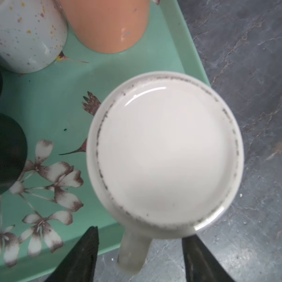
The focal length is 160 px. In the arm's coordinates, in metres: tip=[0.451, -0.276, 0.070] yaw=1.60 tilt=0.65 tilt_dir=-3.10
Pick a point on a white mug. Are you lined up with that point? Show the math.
White mug: at (164, 156)
Spot straight below the gripper: (140, 232)
Offset right in the image ≈ 0.012 m
Offset up in the image ≈ 0.040 m
Image right, in the arm's axes = (cos(yaw), sin(yaw)) = (cos(1.60), sin(1.60)) = (-0.029, 1.000)
Image up, in the arm's axes = (-sin(yaw), cos(yaw)) = (-1.000, -0.029)
Move = offset right · image right + offset up · image up = 0.012 · (-0.029, 1.000) + 0.040 · (-1.000, -0.029) = (-0.040, 0.011) m
Target = tip + move = (0.451, -0.276) + (-0.040, 0.011) = (0.411, -0.265) m
Distance to move = √((-0.040)² + 0.011²) = 0.041 m
Lined up (within 0.02 m)? 0.041 ≥ 0.02, so no
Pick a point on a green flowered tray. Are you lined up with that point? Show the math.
Green flowered tray: at (53, 102)
Spot straight below the gripper: (140, 232)
Offset right in the image ≈ -0.091 m
Offset up in the image ≈ 0.101 m
Image right, in the arm's axes = (cos(yaw), sin(yaw)) = (cos(1.60), sin(1.60)) = (-0.029, 1.000)
Image up, in the arm's axes = (-sin(yaw), cos(yaw)) = (-1.000, -0.029)
Move = offset right · image right + offset up · image up = -0.091 · (-0.029, 1.000) + 0.101 · (-1.000, -0.029) = (-0.098, -0.094) m
Target = tip + move = (0.451, -0.276) + (-0.098, -0.094) = (0.353, -0.370) m
Distance to move = √((-0.098)² + (-0.094)²) = 0.136 m
Lined up (within 0.02 m)? 0.136 ≥ 0.02, so no
